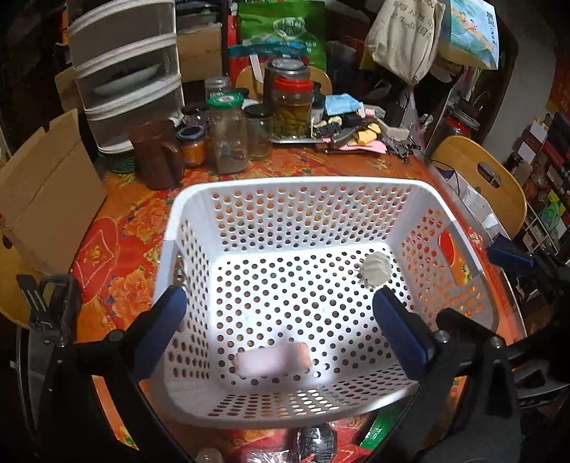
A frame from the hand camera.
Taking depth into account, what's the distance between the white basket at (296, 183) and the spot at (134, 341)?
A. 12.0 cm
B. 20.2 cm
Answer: B
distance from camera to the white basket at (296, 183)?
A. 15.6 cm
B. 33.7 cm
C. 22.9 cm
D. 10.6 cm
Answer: C
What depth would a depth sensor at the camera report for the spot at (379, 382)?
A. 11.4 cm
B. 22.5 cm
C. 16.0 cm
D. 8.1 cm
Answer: C
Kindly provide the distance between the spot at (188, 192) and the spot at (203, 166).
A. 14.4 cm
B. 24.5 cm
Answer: B
